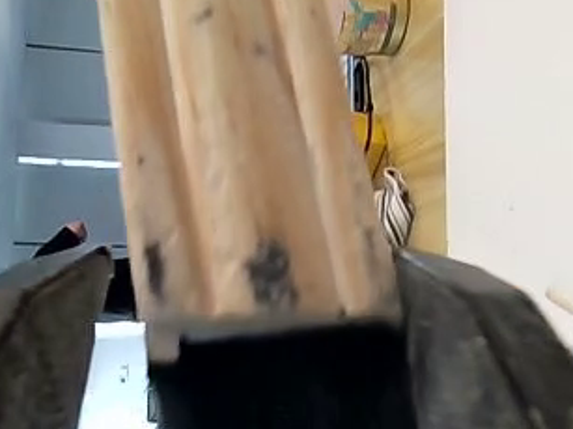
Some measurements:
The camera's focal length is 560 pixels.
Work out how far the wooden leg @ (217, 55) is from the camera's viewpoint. 0.091 m.
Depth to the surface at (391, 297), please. 0.088 m.
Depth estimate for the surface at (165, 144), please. 0.090 m.
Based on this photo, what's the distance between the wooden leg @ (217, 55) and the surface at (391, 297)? 0.047 m.
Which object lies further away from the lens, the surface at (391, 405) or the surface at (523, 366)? The surface at (391, 405).
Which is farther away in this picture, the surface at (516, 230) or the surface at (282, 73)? The surface at (516, 230).
